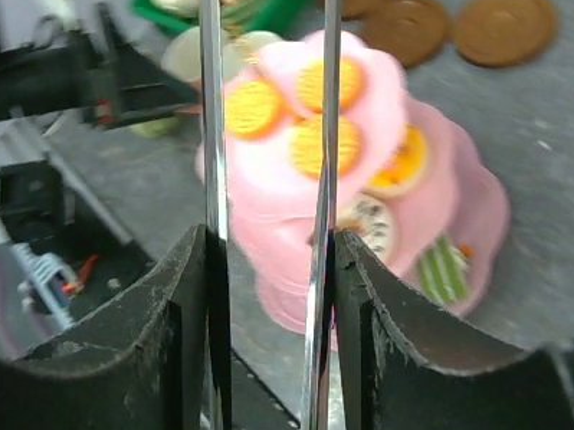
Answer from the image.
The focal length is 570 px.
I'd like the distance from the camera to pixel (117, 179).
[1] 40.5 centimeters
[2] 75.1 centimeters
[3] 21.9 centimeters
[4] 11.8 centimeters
2
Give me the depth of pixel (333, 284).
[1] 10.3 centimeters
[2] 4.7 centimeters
1
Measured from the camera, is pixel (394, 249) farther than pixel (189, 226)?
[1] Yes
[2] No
2
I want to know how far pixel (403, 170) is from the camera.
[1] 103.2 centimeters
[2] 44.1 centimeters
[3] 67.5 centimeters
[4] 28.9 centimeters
2
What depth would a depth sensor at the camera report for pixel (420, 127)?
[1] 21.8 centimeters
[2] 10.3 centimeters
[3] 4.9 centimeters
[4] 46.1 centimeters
4
